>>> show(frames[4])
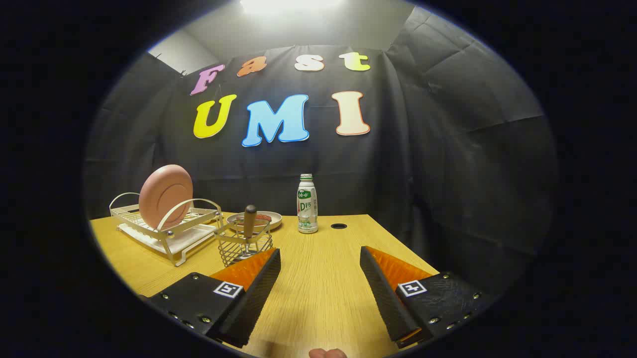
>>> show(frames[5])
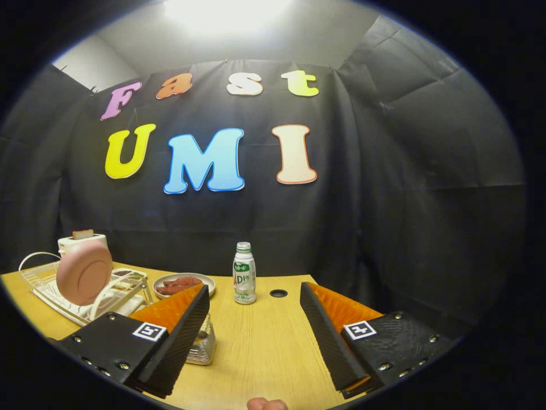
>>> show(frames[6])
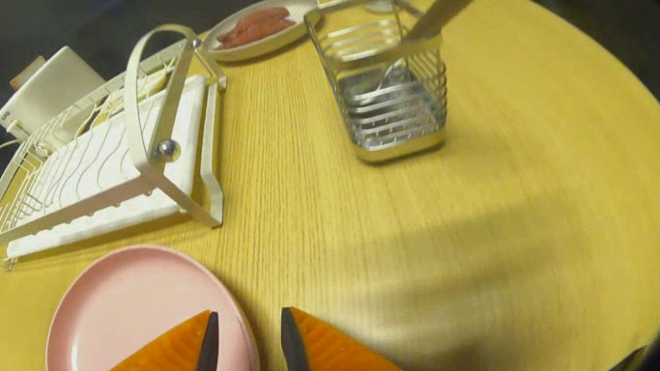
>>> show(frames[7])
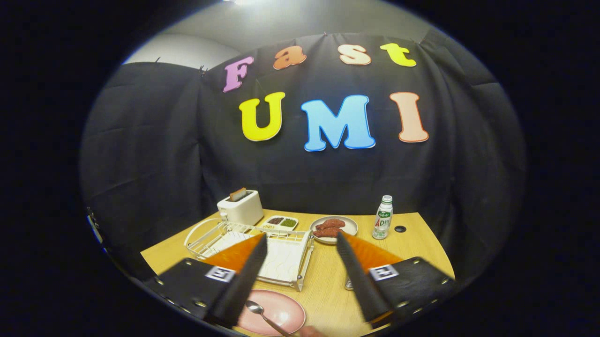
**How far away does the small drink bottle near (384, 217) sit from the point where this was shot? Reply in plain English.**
Seen from the camera, the small drink bottle near (384, 217) lies at a depth of 46.1 centimeters.

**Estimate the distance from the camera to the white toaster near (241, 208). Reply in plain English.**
The estimated depth of the white toaster near (241, 208) from the camera is 61.3 centimeters.

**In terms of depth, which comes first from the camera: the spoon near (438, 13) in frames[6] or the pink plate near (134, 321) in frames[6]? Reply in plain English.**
Between the spoon near (438, 13) in frames[6] and the pink plate near (134, 321) in frames[6], the lens is nearest to the spoon.

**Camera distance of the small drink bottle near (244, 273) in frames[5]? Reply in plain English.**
The distance from the camera to the small drink bottle near (244, 273) in frames[5] is 43.3 centimeters.

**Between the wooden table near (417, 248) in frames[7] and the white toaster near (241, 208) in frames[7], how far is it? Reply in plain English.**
A string stretched from the white toaster near (241, 208) in frames[7] to the wooden table near (417, 248) in frames[7] would measure 73.3 centimeters.

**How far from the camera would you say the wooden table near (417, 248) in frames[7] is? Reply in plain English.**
In camera coordinates, the wooden table near (417, 248) in frames[7] has a depth of 37.1 centimeters.

